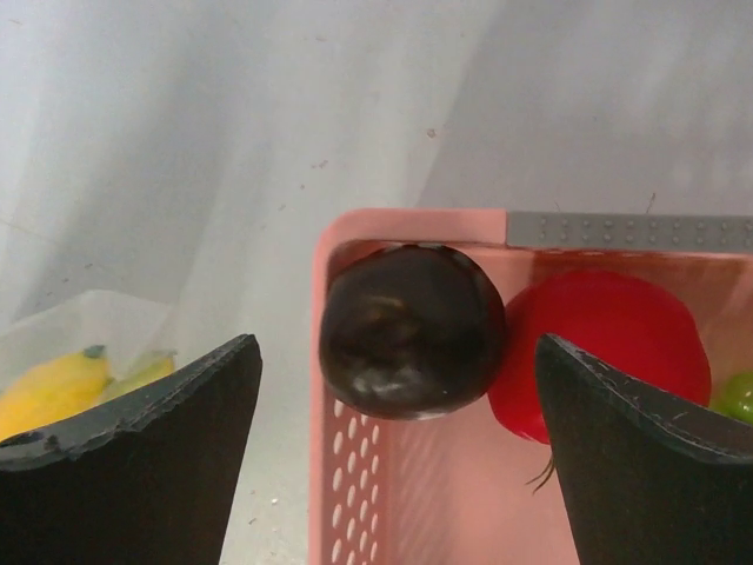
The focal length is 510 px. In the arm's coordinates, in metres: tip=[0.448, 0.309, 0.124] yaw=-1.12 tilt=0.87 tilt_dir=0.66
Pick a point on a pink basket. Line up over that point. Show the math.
Pink basket: pixel (424, 499)
Where the gripper would land: (403, 338)
Gap right in the image ≈ -0.013 m (measured in the arm's xy plane; from this camera angle, the point appears right of the landing spot)
Gap up in the image ≈ -0.098 m
Image right, in the arm's axes = (cos(yaw), sin(yaw)) = (cos(-1.12), sin(-1.12)) = (0.436, -0.900)
Image up, in the arm's axes = (-sin(yaw), cos(yaw)) = (0.900, 0.436)
Move = gap right × image right + gap up × image up = -0.013 × (0.436, -0.900) + (-0.098) × (0.900, 0.436) = (-0.094, -0.031) m
Target = tip + move = (0.448, 0.309) + (-0.094, -0.031) = (0.354, 0.278) m
Length of the move = √((-0.094)² + (-0.031)²) = 0.099 m
Lined up before the move (within 0.02 m)? 0.099 ≥ 0.02, so no
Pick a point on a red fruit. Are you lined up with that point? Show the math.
Red fruit: pixel (607, 311)
Where the gripper would land: (403, 338)
Gap right in the image ≈ 0.063 m
Gap up in the image ≈ 0.007 m
Image right, in the arm's axes = (cos(yaw), sin(yaw)) = (cos(-1.12), sin(-1.12)) = (0.436, -0.900)
Image up, in the arm's axes = (-sin(yaw), cos(yaw)) = (0.900, 0.436)
Move = gap right × image right + gap up × image up = 0.063 × (0.436, -0.900) + 0.007 × (0.900, 0.436) = (0.034, -0.054) m
Target = tip + move = (0.448, 0.309) + (0.034, -0.054) = (0.482, 0.255) m
Length of the move = √(0.034² + (-0.054)²) = 0.064 m
Lined up (within 0.02 m)? 0.064 ≥ 0.02, so no
